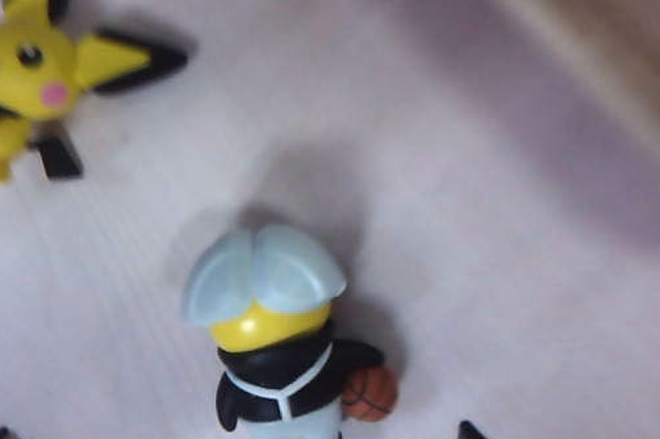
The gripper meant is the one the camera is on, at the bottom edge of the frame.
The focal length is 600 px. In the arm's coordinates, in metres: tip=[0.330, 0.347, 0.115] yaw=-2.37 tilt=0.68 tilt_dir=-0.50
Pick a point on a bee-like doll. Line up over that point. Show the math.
Bee-like doll: at (276, 341)
Spot straight below the gripper: (310, 375)
Offset right in the picture ~ -0.007 m
Offset up in the picture ~ 0.008 m
Picture right, in the arm's axes = (cos(yaw), sin(yaw)) = (cos(-2.37), sin(-2.37)) = (-0.717, -0.697)
Picture up, in the arm's axes = (-sin(yaw), cos(yaw)) = (0.697, -0.717)
Move = offset right * picture right + offset up * picture up = -0.007 * (-0.717, -0.697) + 0.008 * (0.697, -0.717) = (0.011, -0.001) m
New position = tip + move = (0.330, 0.347) + (0.011, -0.001) = (0.341, 0.346) m
Distance to move = sqrt(0.011**2 + (-0.001)**2) = 0.011 m
Already lined up (within 0.02 m)? 0.011 < 0.02, so yes
